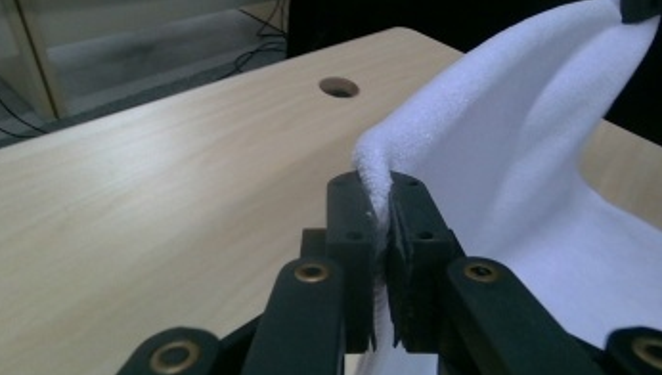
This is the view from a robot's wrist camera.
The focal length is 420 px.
point 4,27 farther than point 69,132 by - 29.6 inches
deeper object, point 75,360 vs point 251,201 - point 251,201
sensor-to-point 173,222 distance - 12.3 inches
